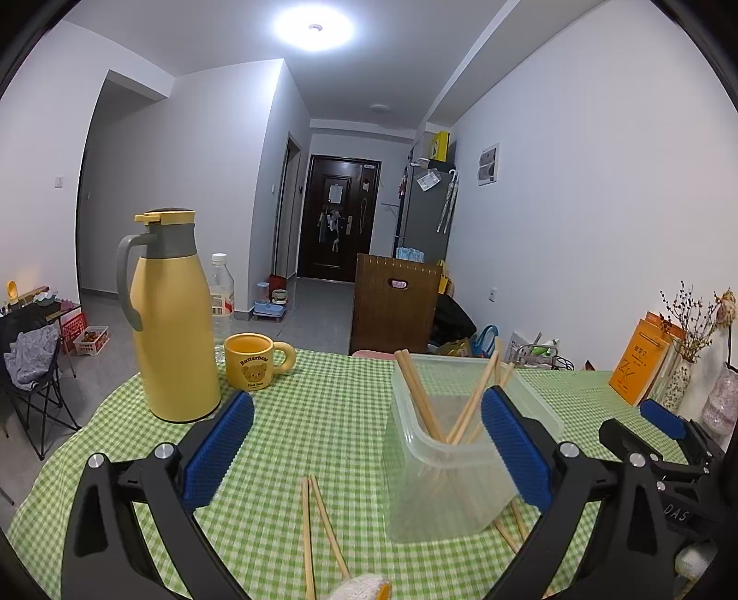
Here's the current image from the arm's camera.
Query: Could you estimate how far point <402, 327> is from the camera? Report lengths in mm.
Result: Somewhere near 1298 millimetres.
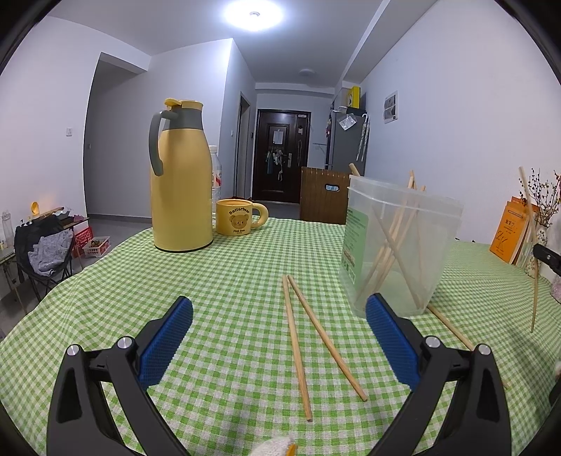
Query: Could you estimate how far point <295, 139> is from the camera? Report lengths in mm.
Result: Somewhere near 4376 millimetres.
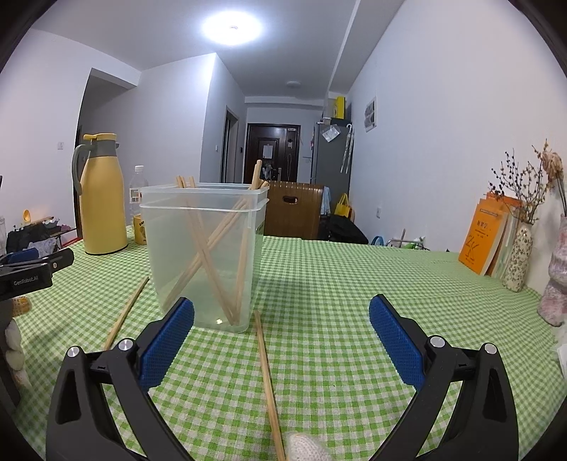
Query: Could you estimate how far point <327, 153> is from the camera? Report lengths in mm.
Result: Somewhere near 2871 millimetres.
